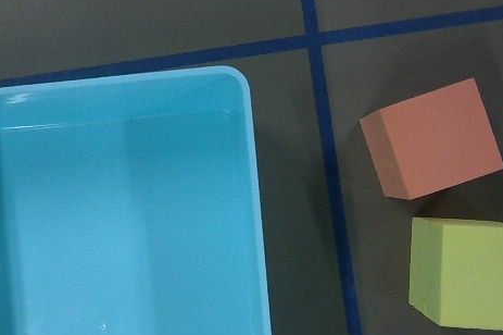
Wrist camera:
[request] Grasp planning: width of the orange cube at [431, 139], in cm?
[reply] 7.8 centimeters.
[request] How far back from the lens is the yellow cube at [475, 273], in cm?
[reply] 31.5 centimeters.
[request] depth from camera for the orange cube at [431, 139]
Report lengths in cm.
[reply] 31.7 centimeters.
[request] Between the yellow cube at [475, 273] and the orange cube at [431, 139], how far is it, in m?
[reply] 0.088 meters.
